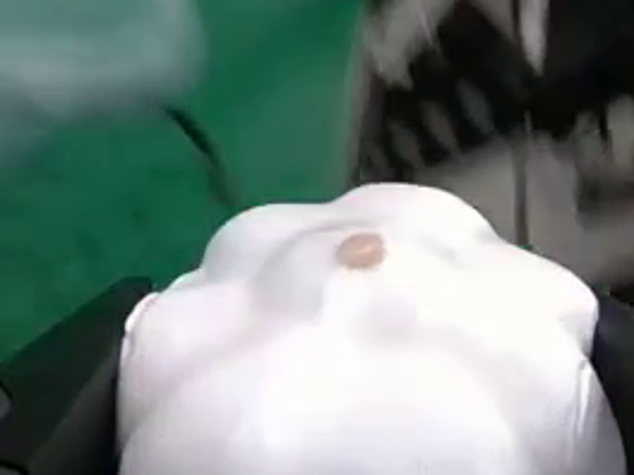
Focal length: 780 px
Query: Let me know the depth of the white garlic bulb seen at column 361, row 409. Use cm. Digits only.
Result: 7.1
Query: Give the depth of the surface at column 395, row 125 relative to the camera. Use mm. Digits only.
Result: 816
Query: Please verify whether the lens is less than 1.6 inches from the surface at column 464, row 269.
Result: no
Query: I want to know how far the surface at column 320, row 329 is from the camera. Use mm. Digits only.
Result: 77
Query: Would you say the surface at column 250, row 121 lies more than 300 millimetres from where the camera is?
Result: yes
